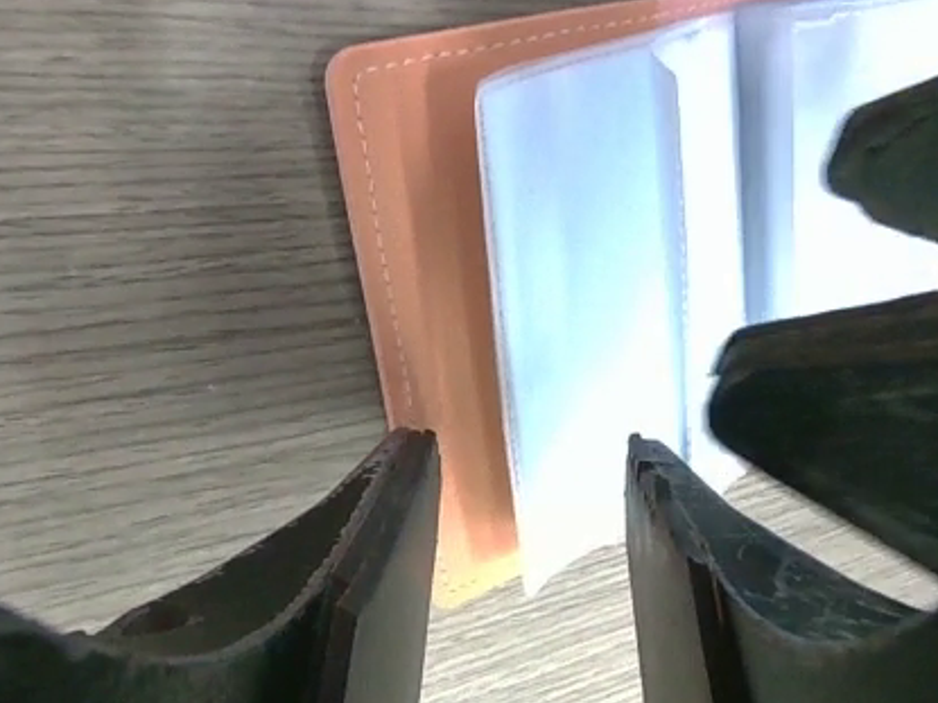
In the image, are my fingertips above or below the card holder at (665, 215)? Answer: Below.
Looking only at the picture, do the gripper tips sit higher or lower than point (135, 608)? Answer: Higher.
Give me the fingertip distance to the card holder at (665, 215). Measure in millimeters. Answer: Approximately 49 mm.
